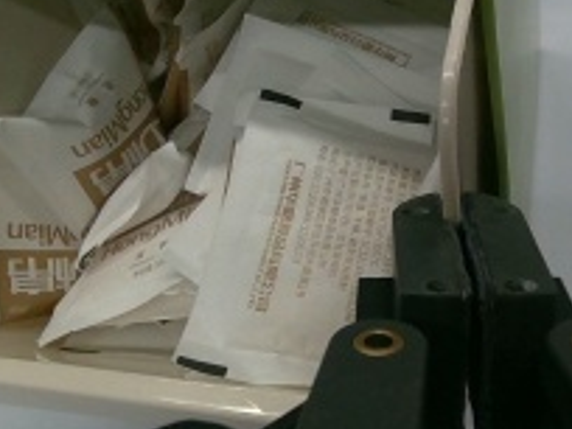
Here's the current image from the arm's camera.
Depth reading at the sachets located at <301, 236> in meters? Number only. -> 0.141
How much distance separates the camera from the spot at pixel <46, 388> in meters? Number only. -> 0.136
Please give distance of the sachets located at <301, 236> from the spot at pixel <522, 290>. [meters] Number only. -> 0.074
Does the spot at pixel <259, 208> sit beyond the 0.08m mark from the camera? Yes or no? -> yes
